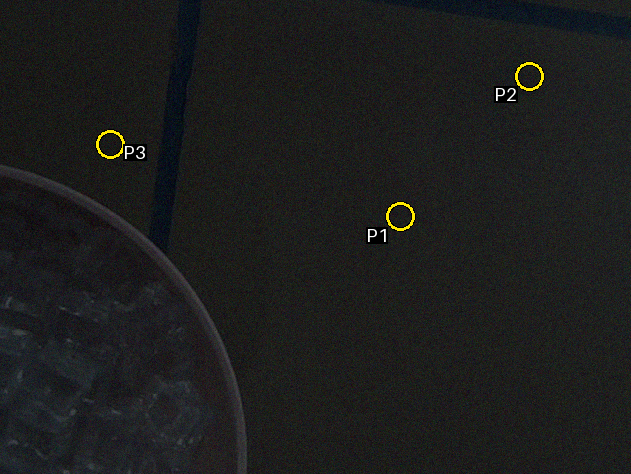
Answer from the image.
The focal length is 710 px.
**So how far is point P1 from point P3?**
The Euclidean distance from point P1 to point P3 measures 5.5 inches.

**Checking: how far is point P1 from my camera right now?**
Point P1 appears at a camera distance of 13.3 inches.

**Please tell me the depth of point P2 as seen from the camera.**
The distance between the lens and point P2 is 13.2 inches.

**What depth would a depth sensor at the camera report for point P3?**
Relative to the camera, point P3 sits at a depth of 12.7 inches.

